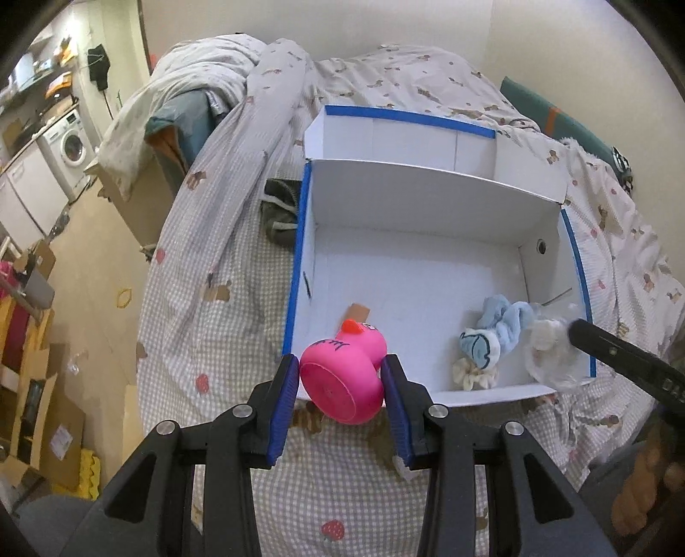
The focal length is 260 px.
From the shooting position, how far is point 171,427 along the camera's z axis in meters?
0.065

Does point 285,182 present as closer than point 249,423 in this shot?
No

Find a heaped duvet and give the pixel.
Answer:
[193, 86]

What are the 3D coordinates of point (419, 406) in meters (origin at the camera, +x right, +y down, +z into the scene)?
(0.028, 0.040, 0.083)

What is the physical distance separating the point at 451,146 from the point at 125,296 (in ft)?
4.296

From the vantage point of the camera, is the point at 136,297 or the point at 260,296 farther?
the point at 136,297

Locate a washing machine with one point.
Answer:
[71,144]

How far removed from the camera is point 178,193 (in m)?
0.375

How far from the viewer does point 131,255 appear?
1009mm

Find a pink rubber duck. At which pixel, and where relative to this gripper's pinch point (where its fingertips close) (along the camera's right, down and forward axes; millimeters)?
(345, 379), offset (2, 1, -27)

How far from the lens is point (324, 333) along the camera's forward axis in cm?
31.3

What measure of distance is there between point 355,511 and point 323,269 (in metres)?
0.289

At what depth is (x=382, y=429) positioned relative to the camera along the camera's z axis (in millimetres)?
258

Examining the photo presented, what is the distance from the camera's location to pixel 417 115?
39.7 cm

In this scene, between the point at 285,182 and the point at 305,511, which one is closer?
the point at 305,511

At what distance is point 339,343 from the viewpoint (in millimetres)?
117

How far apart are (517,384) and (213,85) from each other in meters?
0.815

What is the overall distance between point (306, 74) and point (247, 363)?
1085 millimetres

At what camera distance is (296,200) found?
39.5 centimetres

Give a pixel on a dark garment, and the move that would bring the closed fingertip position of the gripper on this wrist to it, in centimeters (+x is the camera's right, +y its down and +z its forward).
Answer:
[281,210], offset (-9.4, -16.5, 27.3)

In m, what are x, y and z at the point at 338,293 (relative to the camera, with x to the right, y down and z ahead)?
(-0.002, 0.003, 0.332)

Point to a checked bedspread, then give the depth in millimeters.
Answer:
(214, 343), 305 millimeters
